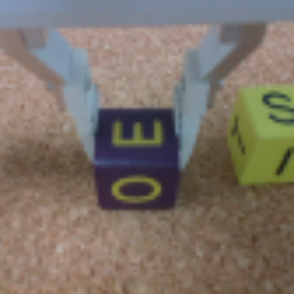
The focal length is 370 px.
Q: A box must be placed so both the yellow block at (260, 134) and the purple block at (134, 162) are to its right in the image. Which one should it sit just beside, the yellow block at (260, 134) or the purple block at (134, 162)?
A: The purple block.
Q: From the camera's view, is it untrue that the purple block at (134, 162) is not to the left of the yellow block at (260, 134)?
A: Yes.
